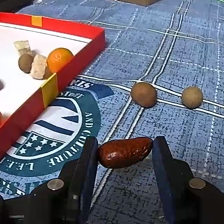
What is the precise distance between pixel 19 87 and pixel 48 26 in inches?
5.71

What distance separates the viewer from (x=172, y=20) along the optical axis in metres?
0.35

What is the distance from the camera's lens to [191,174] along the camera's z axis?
0.289ft

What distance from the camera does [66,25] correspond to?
12.09 inches

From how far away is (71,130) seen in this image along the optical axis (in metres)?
0.19

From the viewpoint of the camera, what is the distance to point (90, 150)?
4.29 inches

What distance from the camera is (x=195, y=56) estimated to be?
0.27m

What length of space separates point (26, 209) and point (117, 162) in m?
0.06

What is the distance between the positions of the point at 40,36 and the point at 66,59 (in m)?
0.13

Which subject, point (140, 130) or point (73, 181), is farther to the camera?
point (140, 130)

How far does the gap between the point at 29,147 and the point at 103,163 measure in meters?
0.10

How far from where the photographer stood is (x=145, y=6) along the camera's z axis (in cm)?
42.3

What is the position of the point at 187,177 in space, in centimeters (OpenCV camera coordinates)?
(3.2, 2.9, 8.6)

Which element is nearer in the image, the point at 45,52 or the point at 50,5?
the point at 45,52

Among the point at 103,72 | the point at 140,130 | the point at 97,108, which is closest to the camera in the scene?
the point at 140,130

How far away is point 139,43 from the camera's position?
30.2cm

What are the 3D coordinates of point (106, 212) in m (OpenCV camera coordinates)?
(-0.005, 0.071, 0.139)
